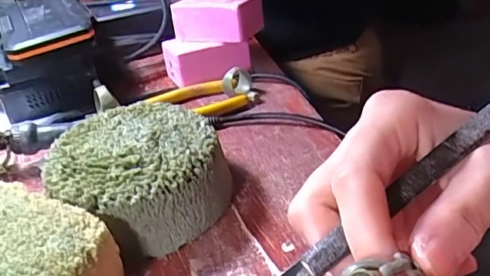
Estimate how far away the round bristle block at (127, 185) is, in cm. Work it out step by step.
Endpoints: (41, 177), (232, 177)
Real span ≈ 11.5 cm
Span in pixels = 232 − 41 = 191 px
Focal length ≈ 470 px
Depth = focal length × real span / span in pixels = 470 × 11.5 / 191 = 28.3 cm
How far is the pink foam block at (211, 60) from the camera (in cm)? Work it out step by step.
Endpoints: (165, 65), (249, 47)
Real span ≈ 7.7 cm
Span in pixels = √((249 − 165)² + (65 − 47)²) = 86 px
Depth = focal length × real span / span in pixels = 470 × 7.7 / 86 = 42.1 cm
